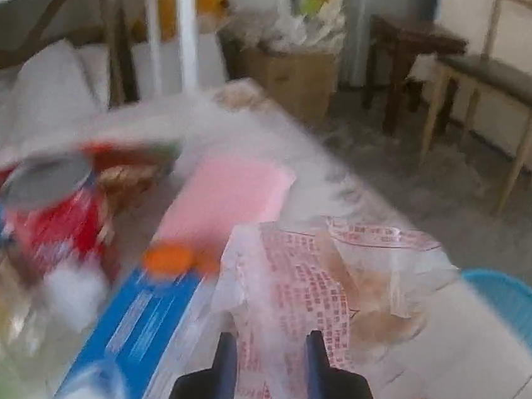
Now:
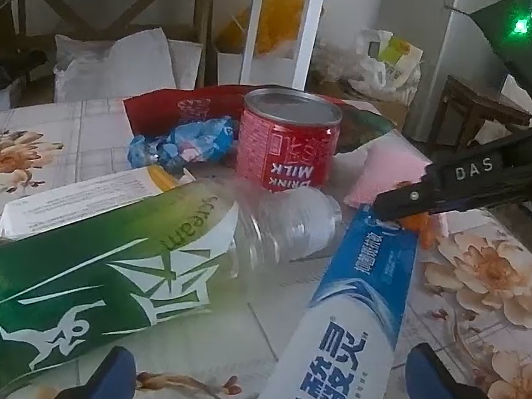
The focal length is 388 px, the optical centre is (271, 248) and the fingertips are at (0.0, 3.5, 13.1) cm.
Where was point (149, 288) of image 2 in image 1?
out of view
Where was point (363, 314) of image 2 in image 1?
out of view
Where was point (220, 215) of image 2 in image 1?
out of view
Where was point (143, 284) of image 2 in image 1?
out of view
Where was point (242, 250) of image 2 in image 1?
out of view
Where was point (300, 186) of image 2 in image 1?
[62, 261]
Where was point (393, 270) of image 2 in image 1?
[151, 338]
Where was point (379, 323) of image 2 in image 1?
out of view
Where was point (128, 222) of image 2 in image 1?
out of view
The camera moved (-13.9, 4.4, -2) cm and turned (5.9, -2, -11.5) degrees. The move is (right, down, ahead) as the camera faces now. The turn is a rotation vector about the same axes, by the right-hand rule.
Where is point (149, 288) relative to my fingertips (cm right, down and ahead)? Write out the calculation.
In image 1: out of view, so can't triangulate
Depth by eye ≈ 15.6 cm
Right of the camera ≈ -5.1 cm
Down from the camera ≈ 1.7 cm
From the fingertips = (right, down, depth) − fingertips = (-5.1, 1.7, 15.6) − (0.0, 3.5, 13.1) = (-5.1, -1.8, 2.5) cm
Between the fingers? no
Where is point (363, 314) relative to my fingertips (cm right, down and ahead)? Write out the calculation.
In image 1: out of view, so can't triangulate
Depth by eye ≈ 18.1 cm
Right of the camera ≈ 4.4 cm
Down from the camera ≈ 3.2 cm
From the fingertips = (right, down, depth) − fingertips = (4.4, 3.2, 18.1) − (0.0, 3.5, 13.1) = (4.4, -0.3, 5.0) cm
Between the fingers? no
